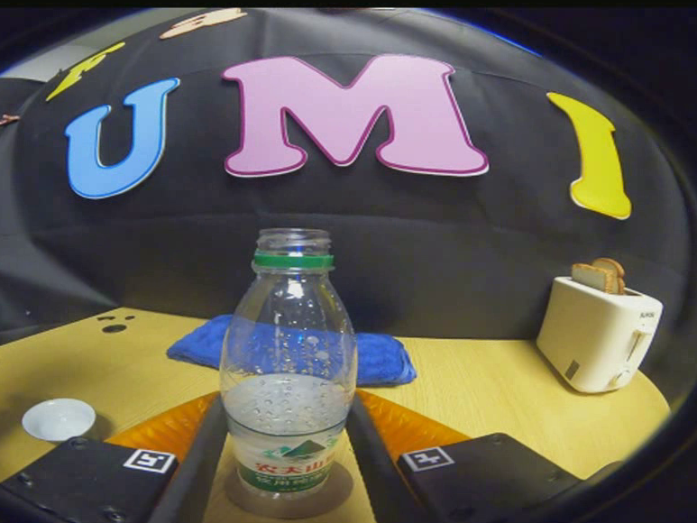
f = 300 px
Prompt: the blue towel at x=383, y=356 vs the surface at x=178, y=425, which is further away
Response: blue towel at x=383, y=356

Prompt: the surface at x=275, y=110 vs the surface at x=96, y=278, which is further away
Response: surface at x=96, y=278

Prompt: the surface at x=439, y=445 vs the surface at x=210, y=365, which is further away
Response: surface at x=210, y=365

